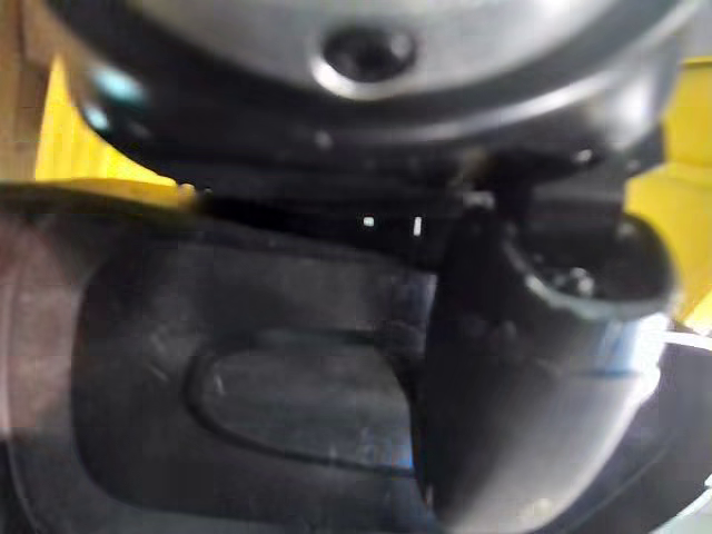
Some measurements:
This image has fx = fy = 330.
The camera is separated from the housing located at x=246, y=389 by 10.7 cm.
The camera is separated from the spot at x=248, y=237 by 9.1 cm.
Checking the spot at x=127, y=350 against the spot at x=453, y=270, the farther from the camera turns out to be the spot at x=127, y=350.
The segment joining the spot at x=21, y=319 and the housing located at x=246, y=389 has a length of 6.8 cm.
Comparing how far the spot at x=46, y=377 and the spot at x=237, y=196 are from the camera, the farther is the spot at x=46, y=377.
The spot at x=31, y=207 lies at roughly 8.5 cm from the camera.
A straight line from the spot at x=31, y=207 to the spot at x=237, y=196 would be 6.7 cm long.
